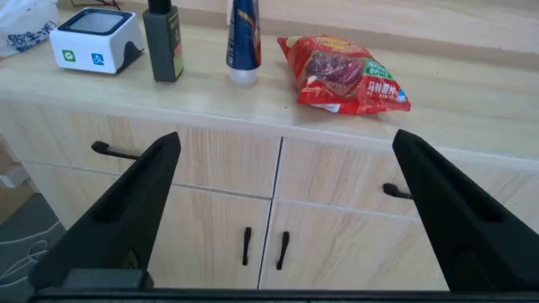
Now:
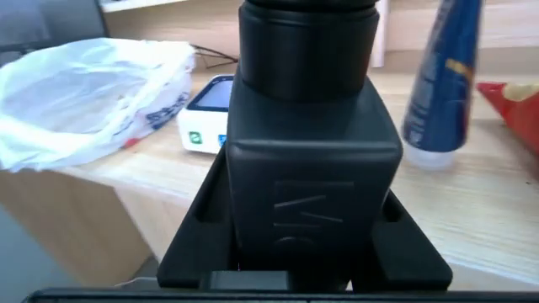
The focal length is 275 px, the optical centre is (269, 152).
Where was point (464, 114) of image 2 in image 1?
[253, 46]
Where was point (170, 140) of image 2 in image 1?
[39, 61]
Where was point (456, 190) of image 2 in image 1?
[254, 94]
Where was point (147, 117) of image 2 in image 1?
[9, 38]
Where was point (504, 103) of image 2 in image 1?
[286, 49]
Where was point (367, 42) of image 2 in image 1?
moved
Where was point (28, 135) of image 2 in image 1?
out of view
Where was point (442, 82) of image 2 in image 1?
[238, 23]
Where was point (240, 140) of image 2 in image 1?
moved
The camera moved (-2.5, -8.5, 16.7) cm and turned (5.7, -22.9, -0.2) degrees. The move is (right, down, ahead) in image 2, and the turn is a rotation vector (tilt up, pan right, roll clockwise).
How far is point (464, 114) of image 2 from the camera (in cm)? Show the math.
In image 1: (253, 46)
Lens distortion: small
With the camera's turn undone = (253, 46) rotated by (-5.7, 22.9, 0.2) degrees = (366, 72)
Parallax in x = 366 - 464 = -98 px
Pixels from centre = 366 - 269 = 97 px
Depth = (focal length × move right - pixels from centre × move ahead) / parallax = (275 × (-2.5) - 97 × 16.7) / (-98) = (-687.5 - 1619.9) / (-98) = -2307.4 / (-98) = 23.5 cm
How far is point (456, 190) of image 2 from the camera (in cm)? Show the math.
In image 1: (254, 94)
Lens distortion: small
With the camera's turn undone = (254, 94) rotated by (-5.7, 22.9, 0.2) degrees = (367, 120)
Parallax in x = 367 - 456 = -89 px
Pixels from centre = 367 - 269 = 98 px
Depth = (focal length × move right - pixels from centre × move ahead) / parallax = (275 × (-2.5) - 98 × 16.7) / (-89) = (-687.5 - 1636.6) / (-89) = -2324.1 / (-89) = 26.1 cm
